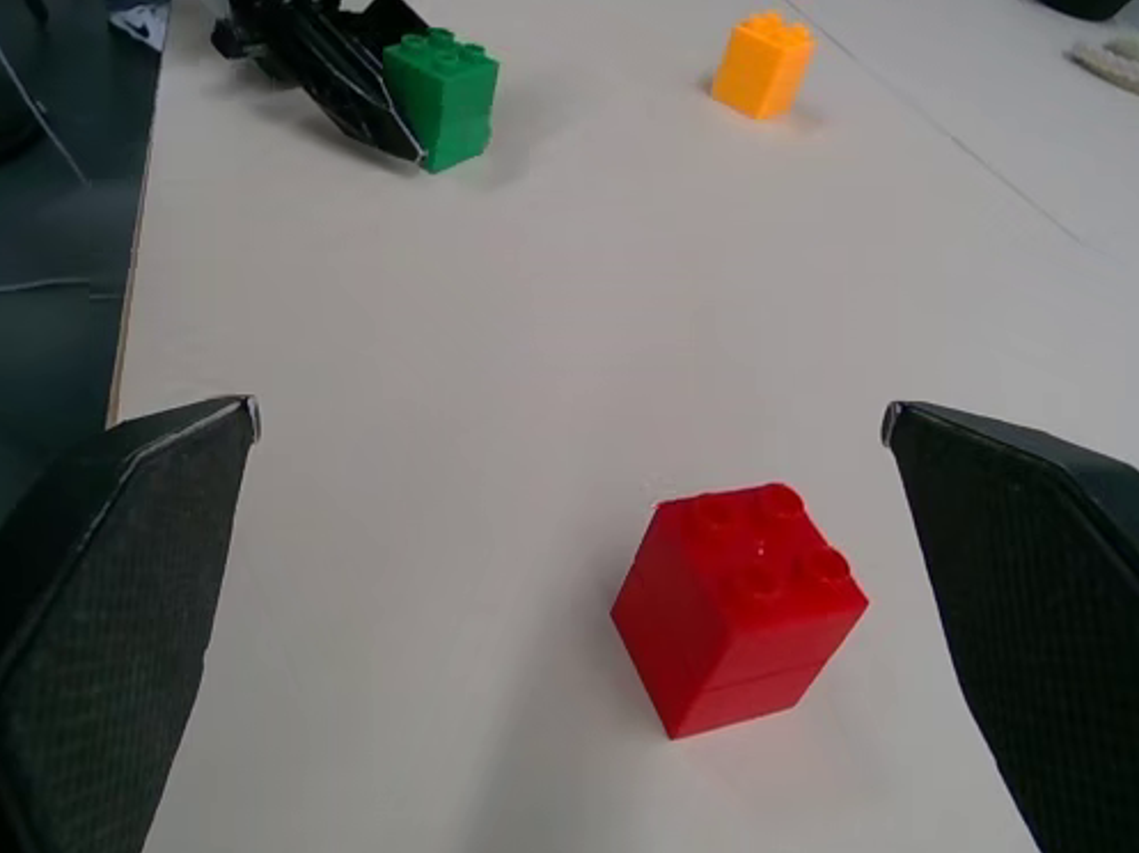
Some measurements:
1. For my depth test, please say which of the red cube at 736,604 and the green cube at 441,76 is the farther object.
Probably the green cube.
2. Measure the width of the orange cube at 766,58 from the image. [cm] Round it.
It's about 4 centimetres across.
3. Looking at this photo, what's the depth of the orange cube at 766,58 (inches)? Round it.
Roughly 17 inches.
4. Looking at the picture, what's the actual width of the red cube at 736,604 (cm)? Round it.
About 5 centimetres, judging by the image.
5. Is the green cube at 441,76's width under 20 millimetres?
No.
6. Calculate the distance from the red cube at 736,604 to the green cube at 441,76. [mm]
Close to 218 millimetres.
